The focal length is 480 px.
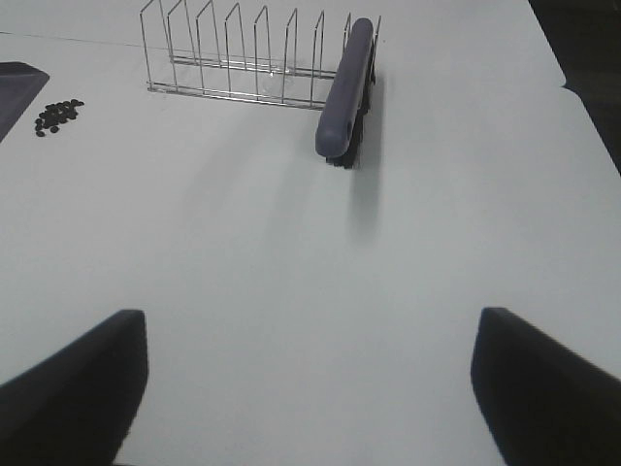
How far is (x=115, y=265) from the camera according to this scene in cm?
45.2

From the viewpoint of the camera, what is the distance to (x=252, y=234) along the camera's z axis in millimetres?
489

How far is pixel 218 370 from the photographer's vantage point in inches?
15.07

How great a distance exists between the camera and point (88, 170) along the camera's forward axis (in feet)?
1.79

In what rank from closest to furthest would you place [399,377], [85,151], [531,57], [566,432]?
[566,432] < [399,377] < [85,151] < [531,57]

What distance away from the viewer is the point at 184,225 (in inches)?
19.42

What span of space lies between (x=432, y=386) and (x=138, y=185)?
0.36m

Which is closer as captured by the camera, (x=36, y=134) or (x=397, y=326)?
(x=397, y=326)

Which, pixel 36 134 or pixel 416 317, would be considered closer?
pixel 416 317

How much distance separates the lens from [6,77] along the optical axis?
2.219 feet

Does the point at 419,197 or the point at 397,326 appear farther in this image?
the point at 419,197

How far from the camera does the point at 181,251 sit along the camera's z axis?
1.535 ft

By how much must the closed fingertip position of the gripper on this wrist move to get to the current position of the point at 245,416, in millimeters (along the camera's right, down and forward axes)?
(-48, 116, 237)

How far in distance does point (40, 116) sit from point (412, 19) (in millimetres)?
624

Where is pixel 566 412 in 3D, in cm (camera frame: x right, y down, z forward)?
(3.9, 3.0, 7.5)

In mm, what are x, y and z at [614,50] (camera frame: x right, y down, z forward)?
(1538, -837, 2479)

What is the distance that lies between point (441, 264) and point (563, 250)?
0.13 meters

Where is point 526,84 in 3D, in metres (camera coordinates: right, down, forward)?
(0.319, -0.194, 0.725)

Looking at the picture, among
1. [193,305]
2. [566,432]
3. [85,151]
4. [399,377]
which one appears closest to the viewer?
[566,432]

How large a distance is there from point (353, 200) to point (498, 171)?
7.26 inches

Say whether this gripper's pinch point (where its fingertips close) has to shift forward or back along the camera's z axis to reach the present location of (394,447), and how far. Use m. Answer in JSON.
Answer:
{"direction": "forward", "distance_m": 0.227}

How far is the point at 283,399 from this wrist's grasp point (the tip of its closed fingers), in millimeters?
270

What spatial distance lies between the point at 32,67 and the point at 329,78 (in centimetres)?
42.5

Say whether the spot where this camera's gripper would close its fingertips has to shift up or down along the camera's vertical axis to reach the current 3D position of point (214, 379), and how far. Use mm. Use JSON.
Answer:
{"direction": "down", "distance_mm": 95}

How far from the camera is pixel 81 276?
441mm

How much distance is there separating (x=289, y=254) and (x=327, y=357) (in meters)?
0.11

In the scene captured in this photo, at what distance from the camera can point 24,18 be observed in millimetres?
810
